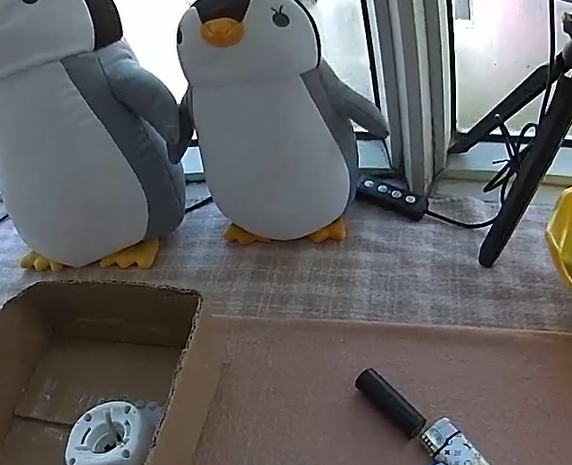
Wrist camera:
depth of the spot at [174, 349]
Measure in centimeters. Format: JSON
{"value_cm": 39.8}
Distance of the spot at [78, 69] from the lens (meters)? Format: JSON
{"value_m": 0.401}
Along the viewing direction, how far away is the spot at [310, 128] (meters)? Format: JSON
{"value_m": 0.404}
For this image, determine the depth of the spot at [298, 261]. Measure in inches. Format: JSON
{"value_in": 18.0}
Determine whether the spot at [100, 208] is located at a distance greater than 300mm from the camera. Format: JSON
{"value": true}
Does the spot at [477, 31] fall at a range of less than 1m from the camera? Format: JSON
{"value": true}
